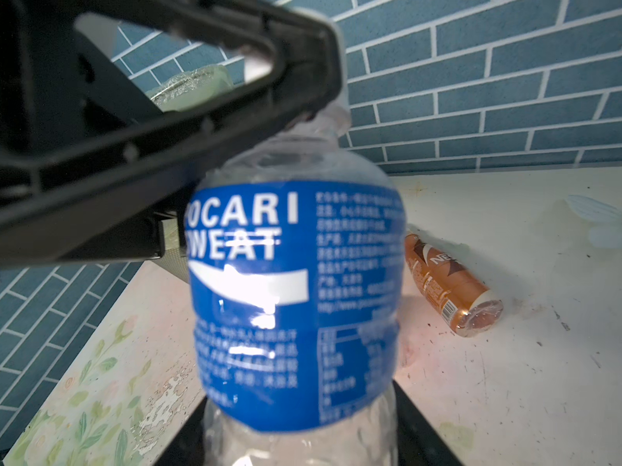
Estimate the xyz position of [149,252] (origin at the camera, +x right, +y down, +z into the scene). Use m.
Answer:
(-0.066, 0.008, 0.105)

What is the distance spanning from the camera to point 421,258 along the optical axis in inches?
13.54

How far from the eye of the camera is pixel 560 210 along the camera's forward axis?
1.214ft

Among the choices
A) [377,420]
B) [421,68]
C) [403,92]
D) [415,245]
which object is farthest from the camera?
[403,92]

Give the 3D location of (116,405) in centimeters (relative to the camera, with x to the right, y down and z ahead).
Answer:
(-35.2, 29.2, 44.8)

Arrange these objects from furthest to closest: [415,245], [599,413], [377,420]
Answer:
[415,245] > [599,413] > [377,420]

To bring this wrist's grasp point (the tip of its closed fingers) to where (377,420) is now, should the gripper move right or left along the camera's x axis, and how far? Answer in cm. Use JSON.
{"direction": "right", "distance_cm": 2.0}

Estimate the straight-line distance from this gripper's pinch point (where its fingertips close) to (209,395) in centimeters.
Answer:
4.2

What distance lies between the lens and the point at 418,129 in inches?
18.38

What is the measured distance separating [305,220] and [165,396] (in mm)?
512

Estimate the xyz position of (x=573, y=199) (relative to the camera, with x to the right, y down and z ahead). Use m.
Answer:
(0.353, -0.042, 0.372)

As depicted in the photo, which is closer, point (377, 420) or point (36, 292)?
point (377, 420)

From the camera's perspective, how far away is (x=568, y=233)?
0.349 m

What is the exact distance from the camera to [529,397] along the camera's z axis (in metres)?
0.268

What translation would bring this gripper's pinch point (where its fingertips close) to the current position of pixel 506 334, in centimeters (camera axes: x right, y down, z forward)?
(22.9, 5.5, 21.5)

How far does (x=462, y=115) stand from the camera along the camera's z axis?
42.6cm

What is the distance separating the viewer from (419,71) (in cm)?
40.0

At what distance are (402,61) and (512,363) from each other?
0.390 metres

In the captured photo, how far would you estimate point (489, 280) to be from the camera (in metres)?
0.350

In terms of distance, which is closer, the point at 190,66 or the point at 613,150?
the point at 613,150

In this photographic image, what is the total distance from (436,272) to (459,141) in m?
0.255

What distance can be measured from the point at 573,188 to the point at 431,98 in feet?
0.742

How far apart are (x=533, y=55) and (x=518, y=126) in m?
0.093

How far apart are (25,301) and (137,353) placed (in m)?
0.284

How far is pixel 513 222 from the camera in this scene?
38.4 cm

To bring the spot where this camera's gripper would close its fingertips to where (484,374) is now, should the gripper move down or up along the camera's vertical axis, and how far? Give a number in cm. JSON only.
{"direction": "down", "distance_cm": 9.2}

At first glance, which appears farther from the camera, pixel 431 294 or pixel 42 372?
pixel 42 372
